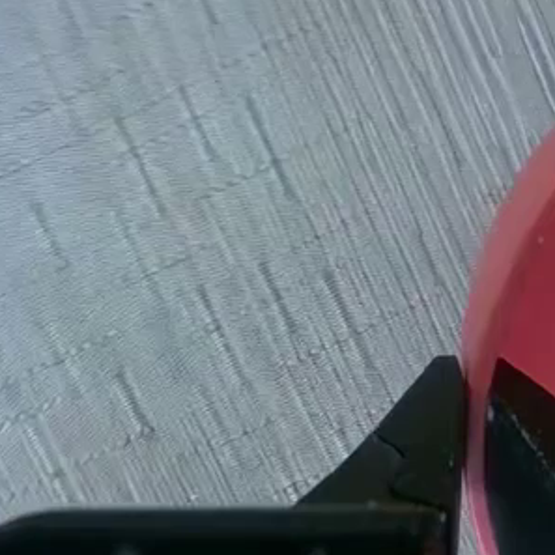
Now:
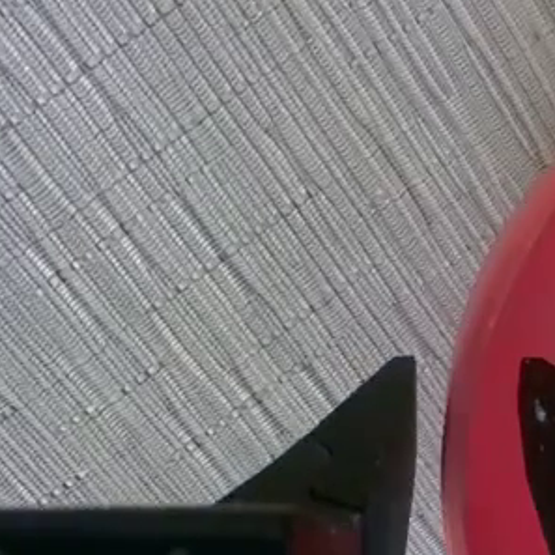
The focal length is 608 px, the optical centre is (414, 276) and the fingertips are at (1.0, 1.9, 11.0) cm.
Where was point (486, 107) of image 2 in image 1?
[527, 73]
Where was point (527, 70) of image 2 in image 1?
out of view
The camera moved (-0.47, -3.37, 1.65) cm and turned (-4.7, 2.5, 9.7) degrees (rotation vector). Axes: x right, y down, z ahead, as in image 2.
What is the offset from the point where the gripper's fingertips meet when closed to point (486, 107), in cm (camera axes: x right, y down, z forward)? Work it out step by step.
Same point in image 1: (527, 73)
Lens distortion: small
Corrected for the turn = (527, 73) rotated by (4.7, -2.5, -9.7) degrees = (462, 3)
Parallax in y = 3 - 107 = -104 px
Pixels from centre = 3 - 276 = -273 px
Depth = (focal length × move down - pixels from centre × move ahead) / parallax = (608 × (-3.37) - (-273) × 1.65) / (-104) = (-2048.96 - (-450.45)) / (-104) = -1598.51 / (-104) = 15.4 cm
Right of the camera = (x - centre x) × depth / focal length = (486 - 414) × 15.4 / 608 = 1.8 cm
Down from the camera = (y - centre y) × depth / focal length = (107 - 276) × 15.4 / 608 = -4.3 cm
Offset = (right, down, depth) - fingertips = (1.8, -4.3, 15.4) - (1.0, 1.9, 11.0) = (0.8, -6.2, 4.4) cm
Would closing now pinch that exact spot? no
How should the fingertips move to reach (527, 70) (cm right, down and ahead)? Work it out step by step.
Same point in image 1: out of view, so can't triangulate
Depth ≈ 15.2 cm
Right of the camera = (x - centre x) × depth / focal length = (527 - 414) × 15.2 / 608 = 2.8 cm
Down from the camera = (y - centre y) × depth / focal length = (70 - 276) × 15.2 / 608 = -5.1 cm
Offset = (right, down, depth) - fingertips = (2.8, -5.1, 15.2) - (1.0, 1.9, 11.0) = (1.8, -7.0, 4.2) cm
Would closing now pinch that exact spot? no
